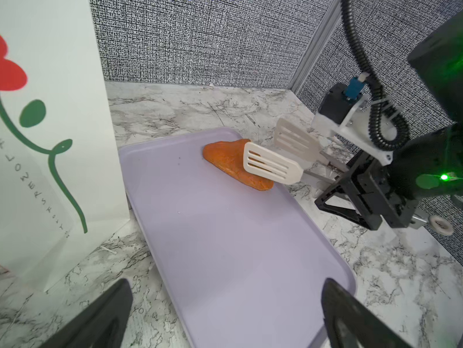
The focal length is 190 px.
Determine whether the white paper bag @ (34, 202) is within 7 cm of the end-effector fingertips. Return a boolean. False
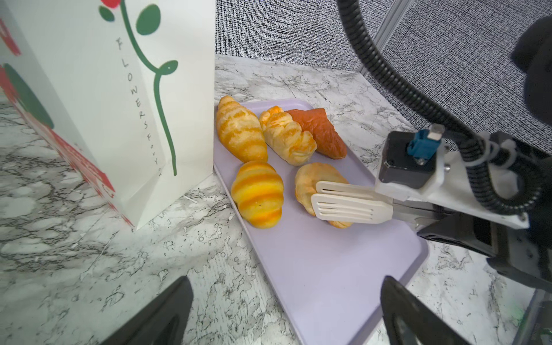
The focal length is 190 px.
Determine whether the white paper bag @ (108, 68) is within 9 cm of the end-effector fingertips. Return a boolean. False
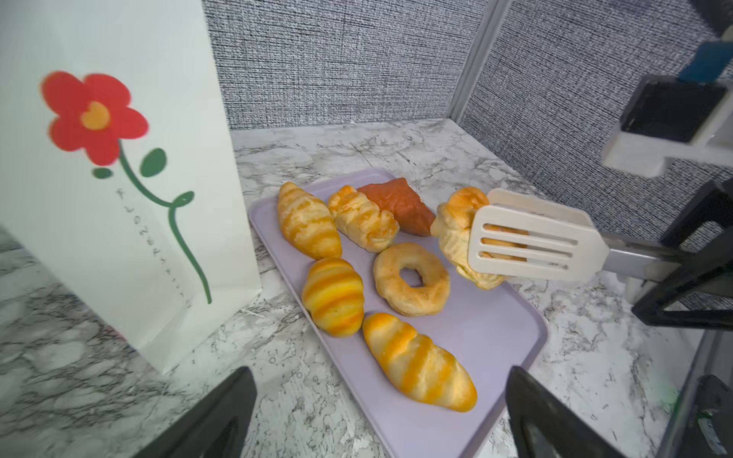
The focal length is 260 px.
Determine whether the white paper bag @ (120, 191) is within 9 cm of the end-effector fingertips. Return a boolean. False
